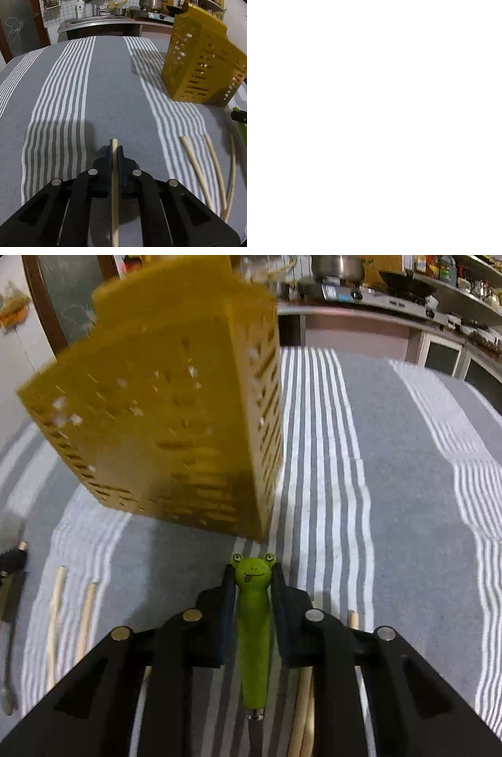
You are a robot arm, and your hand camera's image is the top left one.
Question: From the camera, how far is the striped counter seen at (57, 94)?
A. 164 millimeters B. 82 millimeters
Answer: A

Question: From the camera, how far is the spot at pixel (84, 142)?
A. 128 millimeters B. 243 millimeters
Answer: A

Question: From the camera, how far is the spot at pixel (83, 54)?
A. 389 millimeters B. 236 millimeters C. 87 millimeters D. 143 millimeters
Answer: B

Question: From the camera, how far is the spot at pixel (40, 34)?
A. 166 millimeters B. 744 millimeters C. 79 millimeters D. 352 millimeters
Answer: B

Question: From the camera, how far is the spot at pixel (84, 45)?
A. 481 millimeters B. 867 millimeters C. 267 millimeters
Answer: C

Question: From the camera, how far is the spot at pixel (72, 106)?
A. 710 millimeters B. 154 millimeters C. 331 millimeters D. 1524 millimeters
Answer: B

